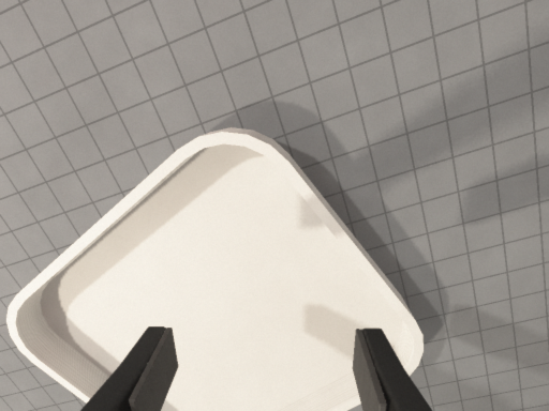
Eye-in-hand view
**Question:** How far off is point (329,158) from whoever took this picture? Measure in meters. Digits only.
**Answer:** 0.17

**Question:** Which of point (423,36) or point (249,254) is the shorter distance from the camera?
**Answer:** point (423,36)

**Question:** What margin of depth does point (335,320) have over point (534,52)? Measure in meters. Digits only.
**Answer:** 0.06

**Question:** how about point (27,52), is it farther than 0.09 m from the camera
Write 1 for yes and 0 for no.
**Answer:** 1

